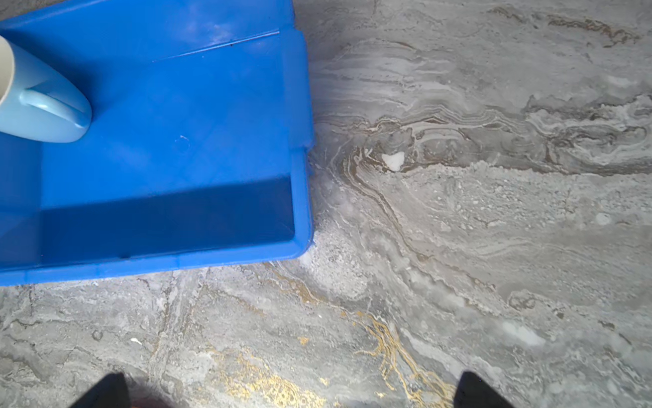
i need the depth for the spot at pixel [350, 100]
(a) 1106 millimetres
(b) 1967 millimetres
(c) 622 millimetres
(d) 350 millimetres

(d) 350 millimetres

I'd like the distance from the camera to the spot at pixel [420, 278].
(a) 228 millimetres
(b) 323 millimetres

(b) 323 millimetres

In this photo, does the spot at pixel [416, 203] lie less than 740 millimetres from the point the shot was taken from?
(a) Yes
(b) No

(a) Yes

The spot at pixel [143, 242] and the spot at pixel [644, 364]: which one is nearer to the camera?
(a) the spot at pixel [644, 364]
(b) the spot at pixel [143, 242]

(a) the spot at pixel [644, 364]

Estimate depth: the spot at pixel [121, 366].
(a) 348 millimetres
(b) 718 millimetres
(c) 1481 millimetres

(a) 348 millimetres

What's the spatial distance between the spot at pixel [143, 242] and the spot at pixel [420, 278]?
(a) 295 millimetres
(b) 119 millimetres
(c) 187 millimetres

(a) 295 millimetres

Checking: how far is the spot at pixel [522, 24] from my camera right now?
(a) 162 millimetres
(b) 338 millimetres
(c) 234 millimetres
(d) 113 millimetres

(b) 338 millimetres

